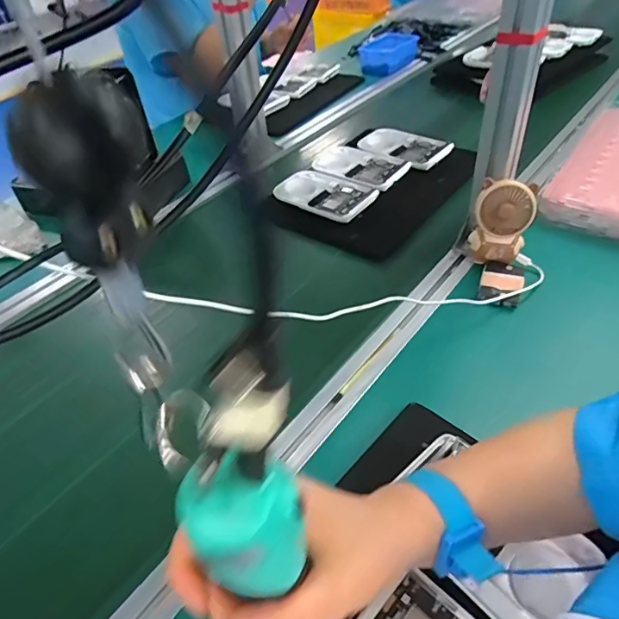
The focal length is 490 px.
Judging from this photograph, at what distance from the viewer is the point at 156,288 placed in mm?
669

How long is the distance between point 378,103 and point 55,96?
2.486ft

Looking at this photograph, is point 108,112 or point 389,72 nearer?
point 108,112

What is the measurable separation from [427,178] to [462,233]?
155 millimetres

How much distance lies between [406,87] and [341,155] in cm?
40.9

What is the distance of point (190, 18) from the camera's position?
1.007 m

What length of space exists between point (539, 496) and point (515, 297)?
1.036 feet

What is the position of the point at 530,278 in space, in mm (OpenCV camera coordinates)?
(283, -39, 625)

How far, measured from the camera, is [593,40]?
100.6 cm

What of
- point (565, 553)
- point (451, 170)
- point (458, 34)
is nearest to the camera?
point (565, 553)

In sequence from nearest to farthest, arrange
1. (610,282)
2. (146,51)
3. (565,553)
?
(565,553) → (610,282) → (146,51)

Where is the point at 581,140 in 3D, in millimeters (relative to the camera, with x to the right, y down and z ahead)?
(490, -305, 879)

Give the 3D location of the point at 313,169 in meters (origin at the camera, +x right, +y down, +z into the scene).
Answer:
(0.007, -0.235, 0.818)

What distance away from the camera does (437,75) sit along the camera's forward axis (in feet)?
3.484

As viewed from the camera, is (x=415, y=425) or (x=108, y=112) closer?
(x=415, y=425)

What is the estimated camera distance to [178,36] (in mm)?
1020

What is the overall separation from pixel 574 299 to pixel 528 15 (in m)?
0.315

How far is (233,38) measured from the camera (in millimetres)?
733

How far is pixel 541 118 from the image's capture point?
1.107 meters

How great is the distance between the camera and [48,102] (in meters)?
0.700

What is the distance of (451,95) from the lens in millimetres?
1093

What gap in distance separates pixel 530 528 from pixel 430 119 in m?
1.064

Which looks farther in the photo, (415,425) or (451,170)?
(451,170)
